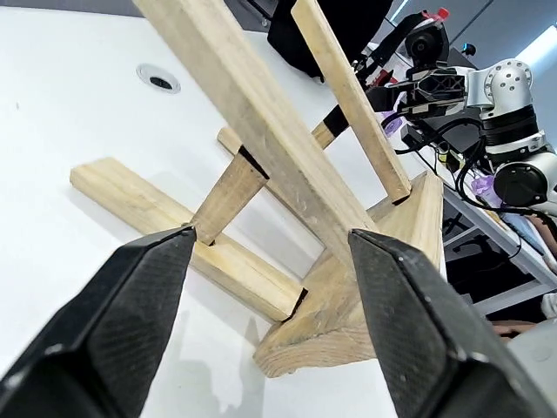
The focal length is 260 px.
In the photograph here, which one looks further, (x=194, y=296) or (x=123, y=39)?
(x=123, y=39)

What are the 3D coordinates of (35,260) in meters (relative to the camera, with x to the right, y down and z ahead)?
(-0.166, 0.025, 0.178)

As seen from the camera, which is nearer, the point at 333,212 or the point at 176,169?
the point at 333,212

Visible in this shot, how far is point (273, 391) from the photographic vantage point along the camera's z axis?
0.692 feet

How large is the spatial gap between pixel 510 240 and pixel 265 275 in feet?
3.337

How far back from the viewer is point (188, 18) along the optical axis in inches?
4.48

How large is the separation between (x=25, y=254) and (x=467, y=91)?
20.09 inches

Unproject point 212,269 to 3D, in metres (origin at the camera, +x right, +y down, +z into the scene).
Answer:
(-0.057, 0.039, 0.223)

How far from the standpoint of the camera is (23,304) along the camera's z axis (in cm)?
16.1

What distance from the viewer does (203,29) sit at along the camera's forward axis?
0.117 m

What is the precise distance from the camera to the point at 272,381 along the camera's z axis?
215 millimetres

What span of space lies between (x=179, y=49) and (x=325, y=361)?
19.5 centimetres

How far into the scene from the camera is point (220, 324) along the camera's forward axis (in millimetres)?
219

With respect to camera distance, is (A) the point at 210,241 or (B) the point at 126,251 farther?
(A) the point at 210,241

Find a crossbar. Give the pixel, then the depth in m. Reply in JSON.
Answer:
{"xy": [229, 186], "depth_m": 0.185}

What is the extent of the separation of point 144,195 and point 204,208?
0.203ft

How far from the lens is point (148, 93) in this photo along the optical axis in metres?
0.346

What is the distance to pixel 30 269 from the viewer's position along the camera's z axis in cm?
17.3
